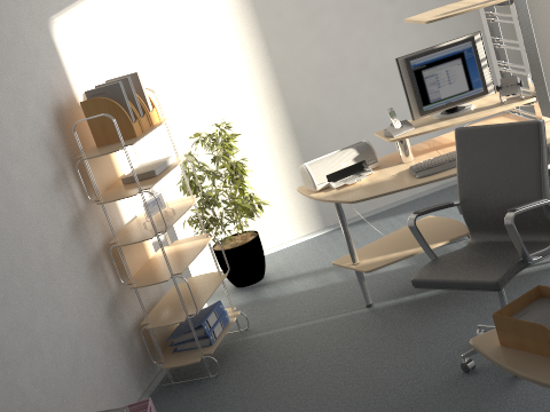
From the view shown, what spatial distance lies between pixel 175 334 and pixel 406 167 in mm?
1626

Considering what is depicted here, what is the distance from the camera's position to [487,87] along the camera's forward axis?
19.3 ft

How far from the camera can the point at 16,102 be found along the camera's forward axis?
5194 mm

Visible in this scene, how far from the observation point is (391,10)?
7.34 metres

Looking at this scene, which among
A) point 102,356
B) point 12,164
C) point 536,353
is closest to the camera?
point 536,353

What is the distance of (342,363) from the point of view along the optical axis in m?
5.31

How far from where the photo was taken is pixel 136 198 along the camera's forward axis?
6.16 meters

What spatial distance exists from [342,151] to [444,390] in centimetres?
177

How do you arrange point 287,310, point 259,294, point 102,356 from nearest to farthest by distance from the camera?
point 102,356 → point 287,310 → point 259,294

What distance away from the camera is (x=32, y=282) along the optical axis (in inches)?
196

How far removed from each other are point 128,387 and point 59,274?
2.64ft

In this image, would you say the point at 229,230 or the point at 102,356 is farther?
the point at 229,230

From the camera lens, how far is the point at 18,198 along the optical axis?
5023 millimetres

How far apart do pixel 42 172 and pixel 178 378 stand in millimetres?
1425

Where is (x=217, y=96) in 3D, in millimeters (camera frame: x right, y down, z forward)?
(-403, -768, 7233)

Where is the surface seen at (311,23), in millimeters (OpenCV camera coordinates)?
(260, -1295, 7252)

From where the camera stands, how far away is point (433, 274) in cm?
459

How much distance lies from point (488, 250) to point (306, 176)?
1.44 metres

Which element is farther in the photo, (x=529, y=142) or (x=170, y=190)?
(x=170, y=190)

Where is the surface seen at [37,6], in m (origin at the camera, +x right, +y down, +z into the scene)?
(-1.27, -1.07, 5.59)

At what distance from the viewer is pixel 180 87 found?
717 cm

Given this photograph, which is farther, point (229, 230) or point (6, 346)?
point (229, 230)

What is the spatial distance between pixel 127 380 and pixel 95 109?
4.84 ft
